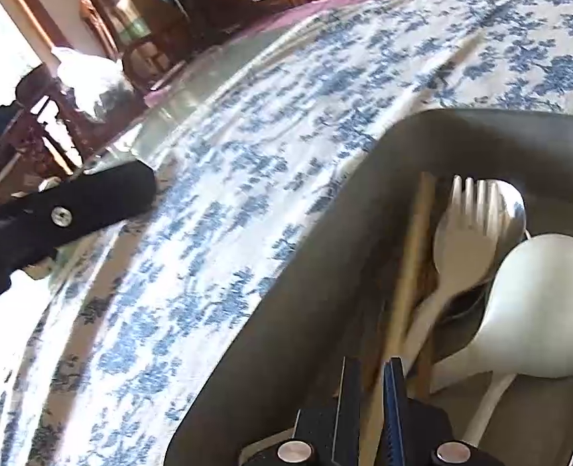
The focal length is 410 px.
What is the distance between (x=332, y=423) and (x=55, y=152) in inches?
63.49

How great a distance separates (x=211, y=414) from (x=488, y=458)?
4.16 inches

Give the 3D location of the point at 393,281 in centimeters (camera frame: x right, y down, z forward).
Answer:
(5.1, 2.4, 19.4)

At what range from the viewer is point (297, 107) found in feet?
1.332

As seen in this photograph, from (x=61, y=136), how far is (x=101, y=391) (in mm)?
1482

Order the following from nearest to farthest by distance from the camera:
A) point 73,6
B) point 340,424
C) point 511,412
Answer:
point 340,424, point 511,412, point 73,6

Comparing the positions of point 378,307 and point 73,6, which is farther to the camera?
point 73,6

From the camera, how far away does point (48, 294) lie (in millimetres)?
455

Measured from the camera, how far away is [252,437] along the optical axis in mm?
156

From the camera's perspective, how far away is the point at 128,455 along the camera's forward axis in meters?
0.215

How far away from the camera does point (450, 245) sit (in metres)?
0.165

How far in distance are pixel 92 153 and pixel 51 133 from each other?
7.85 inches

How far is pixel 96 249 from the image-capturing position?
17.53 inches

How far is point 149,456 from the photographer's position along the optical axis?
20.6 cm

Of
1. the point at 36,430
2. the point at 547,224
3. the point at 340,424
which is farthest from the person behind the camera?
the point at 36,430

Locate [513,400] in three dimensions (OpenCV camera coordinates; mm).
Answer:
(83, 62, 128)

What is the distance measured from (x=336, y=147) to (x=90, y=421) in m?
0.276

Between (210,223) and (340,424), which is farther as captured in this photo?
(210,223)

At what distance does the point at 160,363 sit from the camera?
0.835ft

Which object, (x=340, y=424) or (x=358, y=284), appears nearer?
(x=340, y=424)

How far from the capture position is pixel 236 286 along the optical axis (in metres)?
0.263

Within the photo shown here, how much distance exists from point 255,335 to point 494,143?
140 mm

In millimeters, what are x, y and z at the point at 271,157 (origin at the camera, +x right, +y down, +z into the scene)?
(-15, -66, 359)
